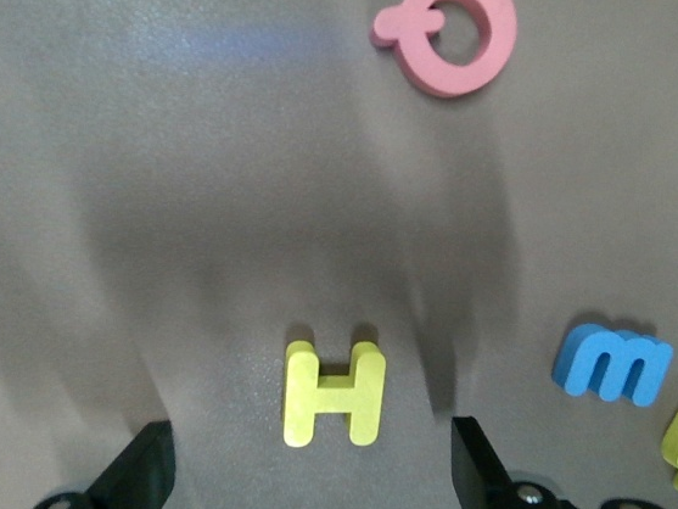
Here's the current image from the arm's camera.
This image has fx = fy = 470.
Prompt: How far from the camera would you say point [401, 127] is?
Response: Roughly 13.5 cm from the viewpoint.

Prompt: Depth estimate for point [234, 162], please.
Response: Maybe 13.0 cm.

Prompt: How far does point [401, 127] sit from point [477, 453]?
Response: About 9.2 cm apart.

